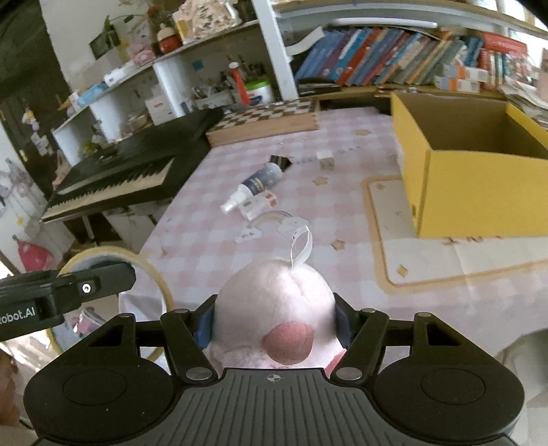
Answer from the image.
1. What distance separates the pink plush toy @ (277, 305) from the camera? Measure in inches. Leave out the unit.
3.8
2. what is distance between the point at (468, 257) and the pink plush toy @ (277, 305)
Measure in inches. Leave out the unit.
10.3
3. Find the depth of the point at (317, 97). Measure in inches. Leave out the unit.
25.2
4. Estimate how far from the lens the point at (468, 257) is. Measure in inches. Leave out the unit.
9.3
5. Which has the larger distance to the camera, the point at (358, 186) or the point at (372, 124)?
point at (372, 124)
